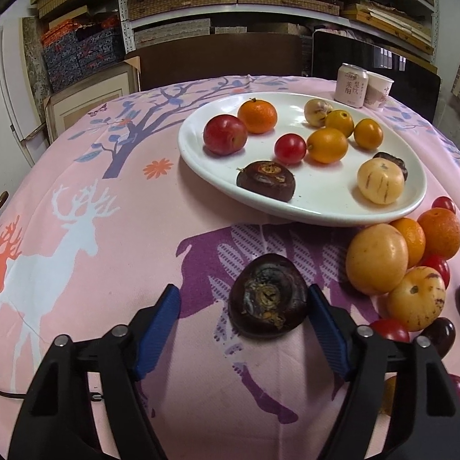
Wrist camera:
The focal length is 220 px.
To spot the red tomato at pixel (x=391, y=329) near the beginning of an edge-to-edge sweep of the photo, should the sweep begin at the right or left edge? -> Right.
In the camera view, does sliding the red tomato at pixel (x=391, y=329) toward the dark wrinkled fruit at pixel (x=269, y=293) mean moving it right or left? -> Left.
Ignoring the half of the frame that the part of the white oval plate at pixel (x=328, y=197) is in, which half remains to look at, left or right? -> Left.
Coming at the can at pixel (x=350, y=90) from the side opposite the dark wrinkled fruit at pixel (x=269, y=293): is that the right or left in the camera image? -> Right.
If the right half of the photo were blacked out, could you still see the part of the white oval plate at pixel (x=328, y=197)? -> No.
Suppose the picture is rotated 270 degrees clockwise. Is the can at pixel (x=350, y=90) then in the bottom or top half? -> Top.
